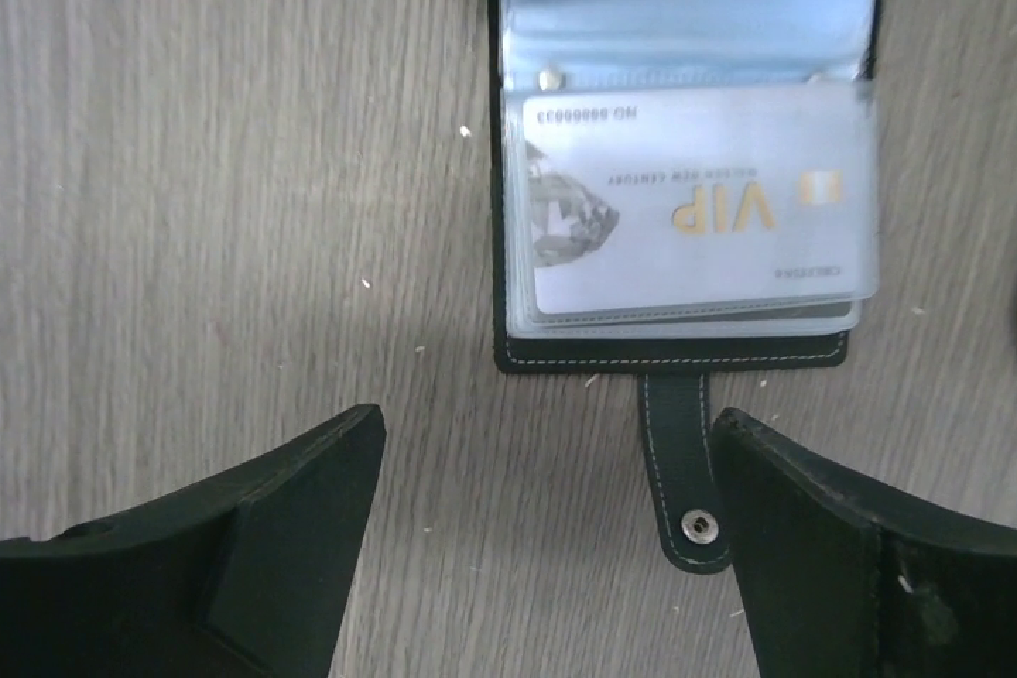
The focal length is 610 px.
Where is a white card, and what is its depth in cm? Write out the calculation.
Position in the image: (699, 198)
Edges: (523, 207), (875, 190)
Span in pixels = sqrt((875 - 523)**2 + (207 - 190)**2) = 352 px
True span ~ 9.2 cm
Distance = focal length * true span / span in pixels = 610 * 9.2 / 352 = 15.9 cm
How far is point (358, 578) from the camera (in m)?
0.187
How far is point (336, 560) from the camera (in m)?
0.120
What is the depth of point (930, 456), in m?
0.192
